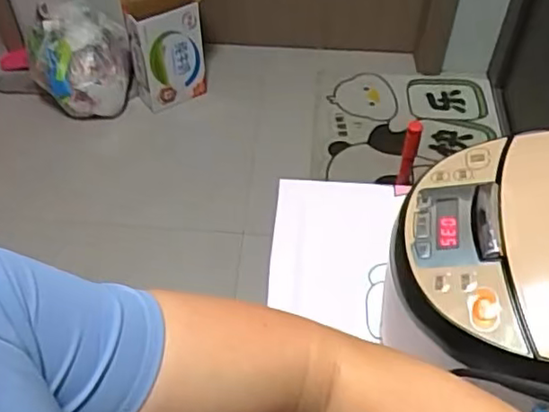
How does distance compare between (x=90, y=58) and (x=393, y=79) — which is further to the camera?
(x=393, y=79)

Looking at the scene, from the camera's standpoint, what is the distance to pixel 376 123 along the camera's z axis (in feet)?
6.491

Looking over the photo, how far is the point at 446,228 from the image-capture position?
50.4cm

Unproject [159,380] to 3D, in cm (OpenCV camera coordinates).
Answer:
(-5.2, 7.8, 27.9)

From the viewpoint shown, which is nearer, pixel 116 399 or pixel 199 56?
pixel 116 399

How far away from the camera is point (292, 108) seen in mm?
1930

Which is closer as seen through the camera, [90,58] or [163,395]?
[163,395]

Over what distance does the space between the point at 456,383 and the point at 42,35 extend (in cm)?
179.2

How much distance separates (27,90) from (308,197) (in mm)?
1503

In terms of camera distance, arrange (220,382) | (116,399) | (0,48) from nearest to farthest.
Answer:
(116,399)
(220,382)
(0,48)

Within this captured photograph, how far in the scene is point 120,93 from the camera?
184.1 centimetres

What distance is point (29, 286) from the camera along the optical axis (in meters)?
0.250

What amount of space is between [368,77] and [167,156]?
0.712m

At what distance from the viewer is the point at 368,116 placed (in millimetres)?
1995

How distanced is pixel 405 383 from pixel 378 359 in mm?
20

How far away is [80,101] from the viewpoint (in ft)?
6.088

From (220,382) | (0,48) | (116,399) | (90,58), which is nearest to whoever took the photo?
(116,399)

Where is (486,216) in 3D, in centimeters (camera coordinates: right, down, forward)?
(18.4, 0.9, 54.4)

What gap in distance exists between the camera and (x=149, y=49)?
181.2 cm

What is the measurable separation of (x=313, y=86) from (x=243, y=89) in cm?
21.8

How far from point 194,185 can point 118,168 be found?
0.815ft

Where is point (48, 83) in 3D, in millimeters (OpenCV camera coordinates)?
(-660, -358, 1812)

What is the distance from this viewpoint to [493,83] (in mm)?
2019
